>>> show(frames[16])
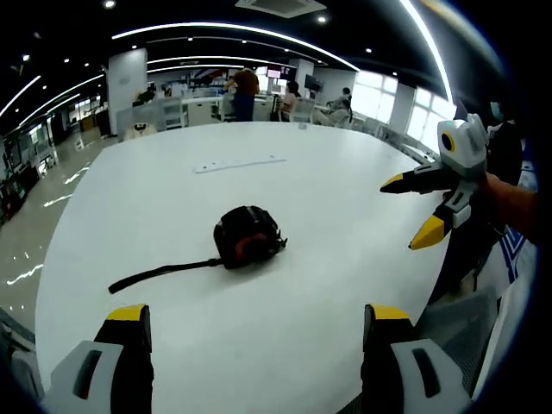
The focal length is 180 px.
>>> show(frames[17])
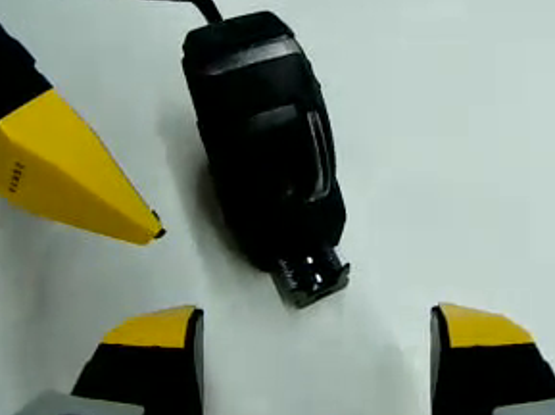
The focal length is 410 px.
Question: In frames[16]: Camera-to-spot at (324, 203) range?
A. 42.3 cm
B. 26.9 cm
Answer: A.

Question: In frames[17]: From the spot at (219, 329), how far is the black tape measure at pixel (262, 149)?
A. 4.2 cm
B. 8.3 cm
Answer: B.

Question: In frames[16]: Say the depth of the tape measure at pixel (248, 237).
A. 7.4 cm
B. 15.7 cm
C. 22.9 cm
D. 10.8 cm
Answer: C.

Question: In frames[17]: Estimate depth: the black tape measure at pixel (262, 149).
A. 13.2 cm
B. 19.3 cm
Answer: A.

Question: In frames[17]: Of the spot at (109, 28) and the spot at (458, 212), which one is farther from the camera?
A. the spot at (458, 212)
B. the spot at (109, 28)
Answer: B.

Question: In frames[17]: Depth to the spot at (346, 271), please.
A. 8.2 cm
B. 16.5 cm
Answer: B.

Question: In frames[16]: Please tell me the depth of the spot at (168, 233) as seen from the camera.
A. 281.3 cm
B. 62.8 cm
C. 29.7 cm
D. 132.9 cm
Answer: C.

